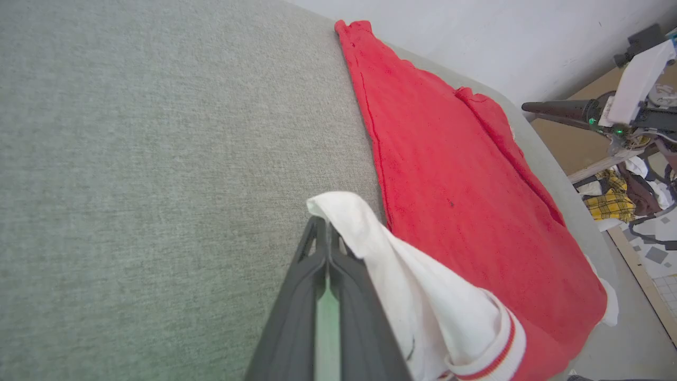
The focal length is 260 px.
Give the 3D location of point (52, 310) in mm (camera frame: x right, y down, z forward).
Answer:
(-100, 44, 87)

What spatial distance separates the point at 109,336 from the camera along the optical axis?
9.2cm

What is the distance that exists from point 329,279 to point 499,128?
0.36m

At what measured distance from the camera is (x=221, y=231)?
0.12 meters

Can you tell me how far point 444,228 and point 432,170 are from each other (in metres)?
0.06

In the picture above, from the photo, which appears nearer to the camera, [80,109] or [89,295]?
[89,295]

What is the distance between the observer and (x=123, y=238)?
0.11m

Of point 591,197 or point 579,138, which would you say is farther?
point 591,197

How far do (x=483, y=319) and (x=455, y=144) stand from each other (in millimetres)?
209

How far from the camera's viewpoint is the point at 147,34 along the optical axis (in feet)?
0.53

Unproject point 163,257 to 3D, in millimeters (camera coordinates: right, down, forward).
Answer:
(-73, 30, 110)

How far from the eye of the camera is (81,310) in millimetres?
90

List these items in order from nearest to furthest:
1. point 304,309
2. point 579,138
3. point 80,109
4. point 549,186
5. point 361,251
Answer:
1. point 304,309
2. point 361,251
3. point 80,109
4. point 549,186
5. point 579,138

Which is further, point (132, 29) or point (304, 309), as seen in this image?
point (132, 29)

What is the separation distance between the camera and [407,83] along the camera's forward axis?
290 mm

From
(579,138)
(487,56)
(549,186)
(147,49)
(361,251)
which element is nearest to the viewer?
(361,251)

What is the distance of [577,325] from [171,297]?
0.32 meters

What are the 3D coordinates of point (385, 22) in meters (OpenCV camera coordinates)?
(0.099, -0.327, 0.518)

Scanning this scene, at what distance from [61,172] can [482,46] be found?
0.80 metres

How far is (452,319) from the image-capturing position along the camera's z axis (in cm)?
9.7

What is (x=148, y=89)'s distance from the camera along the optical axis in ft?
0.47

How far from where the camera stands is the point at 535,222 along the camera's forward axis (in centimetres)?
26.9
